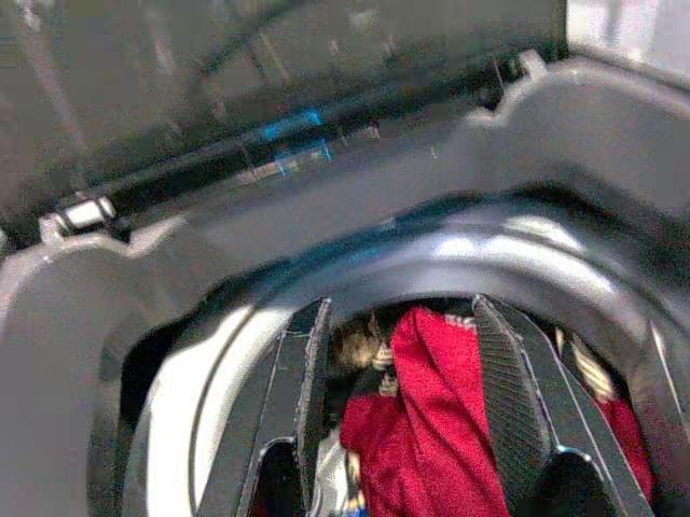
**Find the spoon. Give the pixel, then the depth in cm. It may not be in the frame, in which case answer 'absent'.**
absent

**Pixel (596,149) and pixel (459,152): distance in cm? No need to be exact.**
Approx. 10 cm.

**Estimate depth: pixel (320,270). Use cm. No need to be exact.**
Approx. 42 cm.

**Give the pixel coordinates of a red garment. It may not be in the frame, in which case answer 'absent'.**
(442,430)

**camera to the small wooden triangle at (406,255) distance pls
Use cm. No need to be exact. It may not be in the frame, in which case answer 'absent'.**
absent

